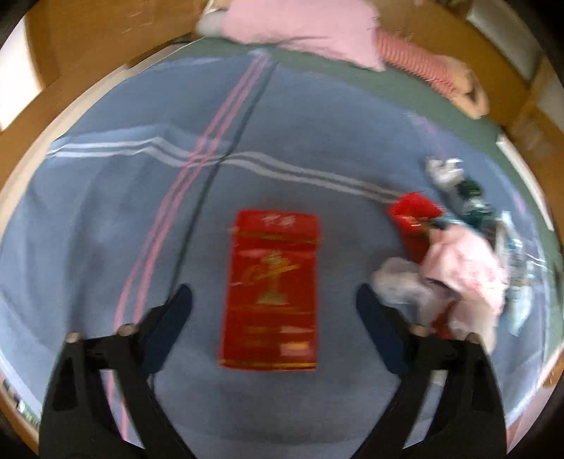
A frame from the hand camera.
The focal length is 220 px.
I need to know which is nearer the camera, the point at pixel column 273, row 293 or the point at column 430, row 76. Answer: The point at pixel column 273, row 293.
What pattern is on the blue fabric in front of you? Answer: Crossing pink and white stripes
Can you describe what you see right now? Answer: A red box-like item with a gold emblem lies on a blue striped sheet between two dark gripper fingers, with a pile of crumpled items to the right and pink fabric items at the back.
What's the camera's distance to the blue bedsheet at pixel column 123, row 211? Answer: 16.0 centimeters.
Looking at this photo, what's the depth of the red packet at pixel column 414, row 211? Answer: 15.1 centimeters.
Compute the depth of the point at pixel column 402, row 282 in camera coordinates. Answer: 13.2 centimeters.
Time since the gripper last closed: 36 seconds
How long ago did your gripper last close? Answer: My gripper last closed 36 seconds ago.
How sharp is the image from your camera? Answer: Somewhat blurry and soft
